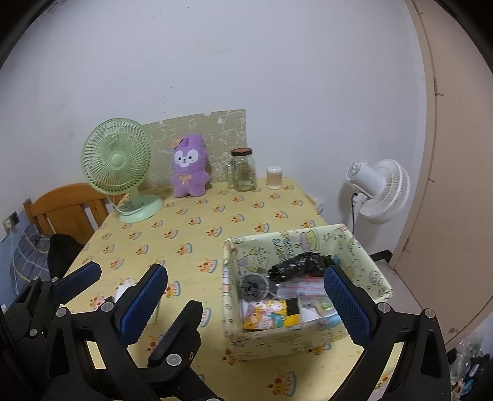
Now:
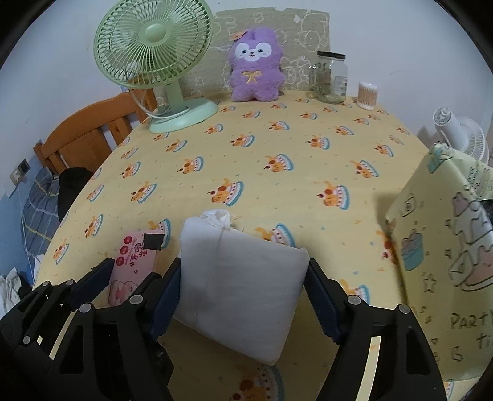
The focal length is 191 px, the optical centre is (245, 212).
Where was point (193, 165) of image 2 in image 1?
[143, 250]
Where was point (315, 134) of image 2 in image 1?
[215, 225]
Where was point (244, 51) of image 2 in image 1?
[179, 158]
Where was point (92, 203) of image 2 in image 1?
hidden
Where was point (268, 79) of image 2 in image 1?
[196, 180]
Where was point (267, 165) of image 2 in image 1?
[178, 250]
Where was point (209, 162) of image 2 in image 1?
[151, 248]
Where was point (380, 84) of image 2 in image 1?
[293, 160]
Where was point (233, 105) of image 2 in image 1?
[173, 202]
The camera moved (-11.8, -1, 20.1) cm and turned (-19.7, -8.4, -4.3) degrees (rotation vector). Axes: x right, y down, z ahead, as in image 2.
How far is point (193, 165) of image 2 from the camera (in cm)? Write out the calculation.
Match in image 1: (143, 250)
Lens distortion: too large to triangulate
Estimated depth ≈ 25.2 cm
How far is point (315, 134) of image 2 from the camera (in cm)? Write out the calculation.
Match in image 1: (215, 225)
Lens distortion: too large to triangulate
Estimated depth ≈ 27.9 cm
